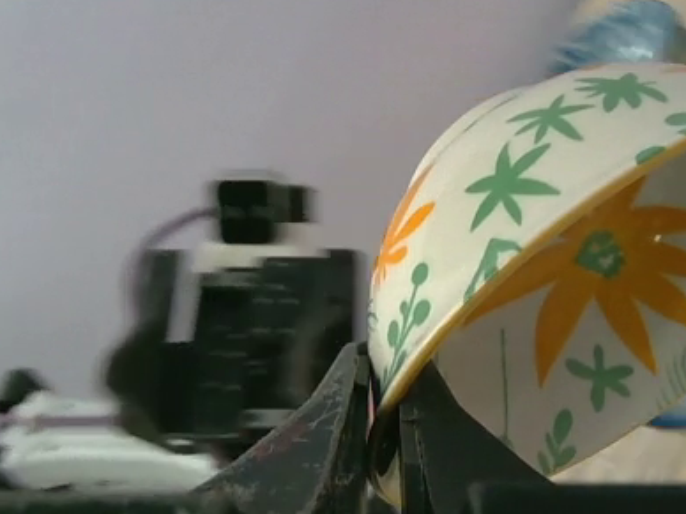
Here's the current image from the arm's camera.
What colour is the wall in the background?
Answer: The wall is a pale greyish lavender.
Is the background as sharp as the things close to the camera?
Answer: No, the background is noticeably blurrier than the things up close.
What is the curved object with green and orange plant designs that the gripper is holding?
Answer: A bowl
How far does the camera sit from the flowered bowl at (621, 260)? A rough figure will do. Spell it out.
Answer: Seventeen centimetres
